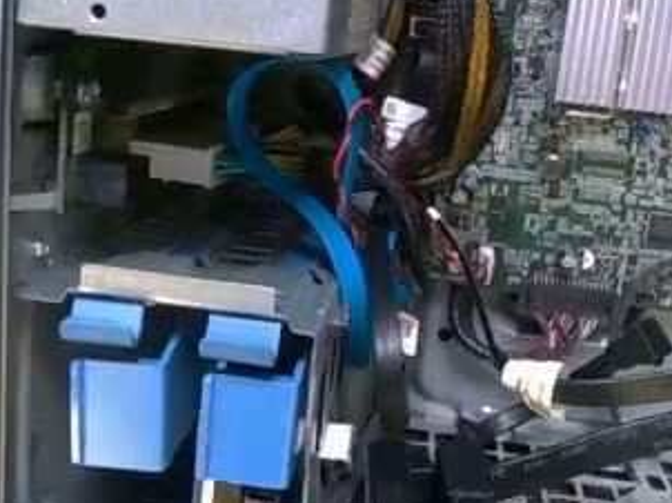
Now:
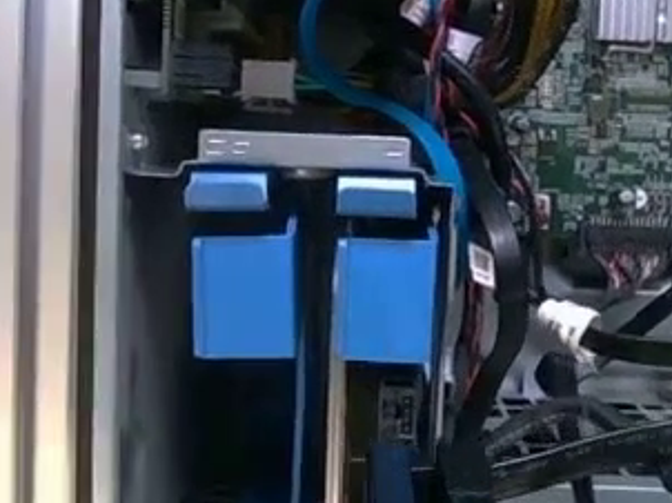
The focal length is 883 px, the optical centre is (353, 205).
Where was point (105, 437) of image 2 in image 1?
out of view
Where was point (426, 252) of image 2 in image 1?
[287, 390]
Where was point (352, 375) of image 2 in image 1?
[219, 487]
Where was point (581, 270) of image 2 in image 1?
[521, 323]
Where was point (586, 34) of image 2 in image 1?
[547, 93]
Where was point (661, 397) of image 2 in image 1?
hidden
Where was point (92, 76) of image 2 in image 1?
out of view
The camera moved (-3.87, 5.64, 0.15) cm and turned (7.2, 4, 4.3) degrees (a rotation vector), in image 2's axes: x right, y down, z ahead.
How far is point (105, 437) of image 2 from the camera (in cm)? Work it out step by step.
In image 1: out of view, so can't triangulate
Estimated depth ~ 17.5 cm
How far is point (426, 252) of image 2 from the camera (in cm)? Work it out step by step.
In image 1: (287, 390)
Lens distortion: small
Corrected for the turn = (287, 390) rotated by (-7.2, -4, -4.3) degrees = (240, 518)
Shift in y = 518 - 252 = 266 px
Pixels from centre = 518 - 205 = 313 px
Depth = (focal length * move down - pixels from centre * move ahead) / shift = (883 * 5.64 - 313 * 0.15) / 266 = (4980.12 - 46.95) / 266 = 4933.17 / 266 = 18.5 cm
